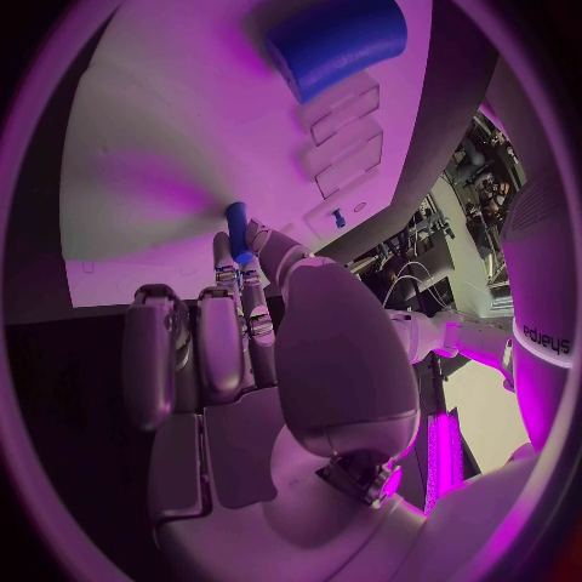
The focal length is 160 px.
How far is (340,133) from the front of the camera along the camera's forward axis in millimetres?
97

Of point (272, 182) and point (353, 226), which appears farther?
point (353, 226)

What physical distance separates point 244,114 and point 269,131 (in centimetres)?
2.2

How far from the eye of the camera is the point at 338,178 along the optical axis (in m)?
0.135

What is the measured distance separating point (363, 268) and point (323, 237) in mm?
1694

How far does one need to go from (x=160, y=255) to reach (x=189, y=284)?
0.283 feet

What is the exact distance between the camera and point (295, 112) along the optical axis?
8.5cm

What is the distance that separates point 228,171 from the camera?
106mm

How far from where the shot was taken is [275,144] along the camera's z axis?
103 millimetres

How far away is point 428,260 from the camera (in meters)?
1.185

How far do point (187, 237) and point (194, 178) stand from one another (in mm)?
60

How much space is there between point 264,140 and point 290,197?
0.070 m

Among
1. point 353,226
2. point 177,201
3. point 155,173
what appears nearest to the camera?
point 155,173

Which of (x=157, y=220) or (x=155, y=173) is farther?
(x=157, y=220)

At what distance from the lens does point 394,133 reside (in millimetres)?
122

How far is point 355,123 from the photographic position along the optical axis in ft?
0.293

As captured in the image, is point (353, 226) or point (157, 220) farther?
point (353, 226)

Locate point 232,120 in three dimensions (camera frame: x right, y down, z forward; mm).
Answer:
(-33, -82, 75)

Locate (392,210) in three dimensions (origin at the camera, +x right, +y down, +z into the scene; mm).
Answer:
(267, -163, 343)

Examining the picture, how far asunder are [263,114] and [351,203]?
17.6 cm

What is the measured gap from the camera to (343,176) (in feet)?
0.442

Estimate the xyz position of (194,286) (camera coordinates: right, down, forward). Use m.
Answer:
(-0.147, -0.005, 0.235)

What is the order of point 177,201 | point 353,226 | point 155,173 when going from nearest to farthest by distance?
point 155,173 → point 177,201 → point 353,226
